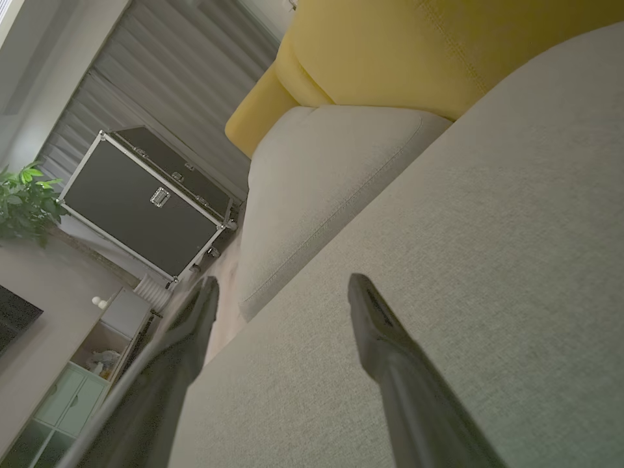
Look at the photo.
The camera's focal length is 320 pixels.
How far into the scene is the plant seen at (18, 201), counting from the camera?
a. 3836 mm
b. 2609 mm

b

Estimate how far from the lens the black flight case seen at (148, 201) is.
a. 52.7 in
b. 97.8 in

b

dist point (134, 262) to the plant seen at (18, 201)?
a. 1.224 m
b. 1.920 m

a

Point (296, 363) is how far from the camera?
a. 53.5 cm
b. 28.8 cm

b

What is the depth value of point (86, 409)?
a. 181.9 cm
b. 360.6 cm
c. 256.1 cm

a

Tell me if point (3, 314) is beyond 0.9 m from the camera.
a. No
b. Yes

b

